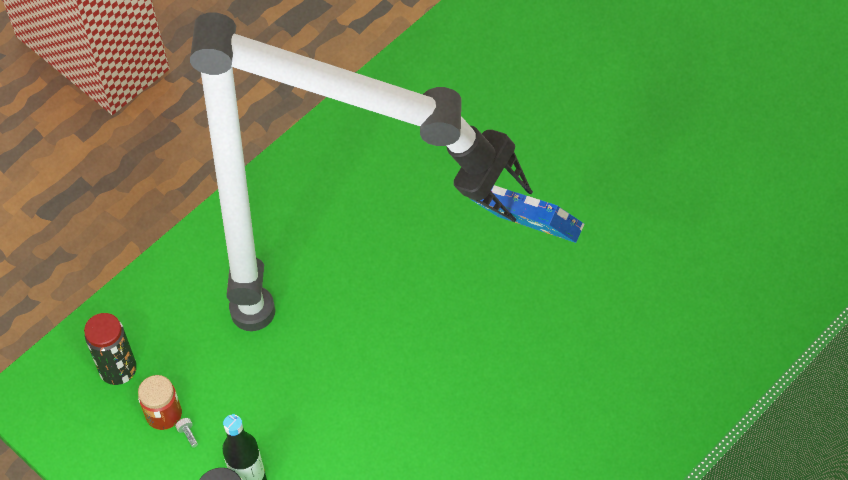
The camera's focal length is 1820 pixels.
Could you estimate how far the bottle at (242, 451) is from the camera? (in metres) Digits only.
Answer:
3.05
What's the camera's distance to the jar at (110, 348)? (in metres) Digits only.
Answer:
3.20
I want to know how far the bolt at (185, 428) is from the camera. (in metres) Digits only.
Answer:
3.24
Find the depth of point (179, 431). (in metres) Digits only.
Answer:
3.25
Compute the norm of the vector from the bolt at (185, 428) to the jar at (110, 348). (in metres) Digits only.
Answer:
0.20
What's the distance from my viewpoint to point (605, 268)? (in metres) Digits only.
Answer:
3.40
